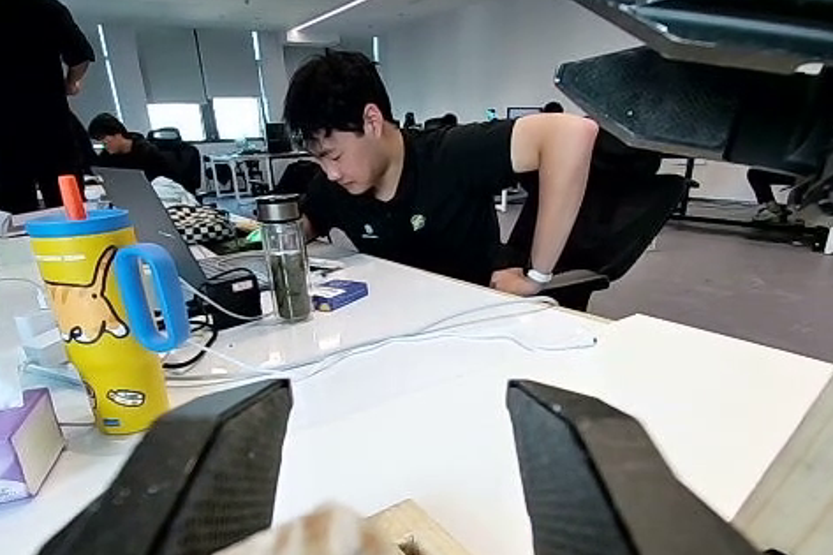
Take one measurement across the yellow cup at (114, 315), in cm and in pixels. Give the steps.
Physical size: about 11.3 cm
Edges: (63, 334), (181, 293)
Size in pixels = sqrt((181 - 63)^2 + (334 - 293)^2) = 125 px
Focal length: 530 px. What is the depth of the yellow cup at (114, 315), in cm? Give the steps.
Depth = focal length * physical size / size in pixels = 530 * 11.3 / 125 = 47.9 cm
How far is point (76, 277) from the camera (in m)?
0.453
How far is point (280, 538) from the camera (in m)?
0.064
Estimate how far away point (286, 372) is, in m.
0.626
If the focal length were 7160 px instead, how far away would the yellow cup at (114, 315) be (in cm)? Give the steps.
Depth = focal length * physical size / size in pixels = 7160 * 11.3 / 125 = 647.3 cm
